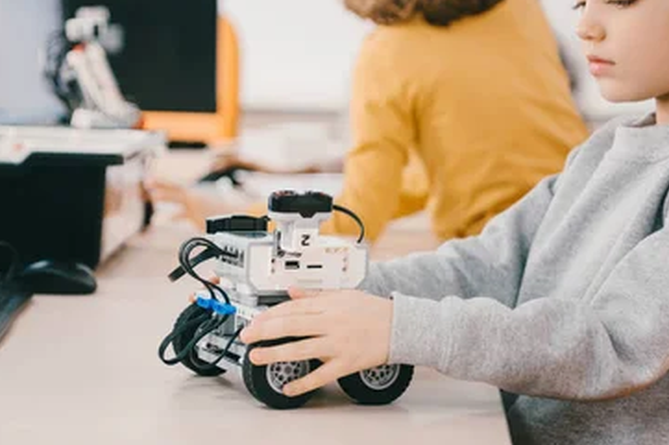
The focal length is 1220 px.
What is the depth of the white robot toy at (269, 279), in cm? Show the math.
Edges: (185, 367), (413, 367)
Physical size: about 19.7 cm
Apparent size = 413 - 185 = 228 px
Distance from the camera = focal length * physical size / apparent size = 1220 * 19.7 / 228 = 105.4 cm
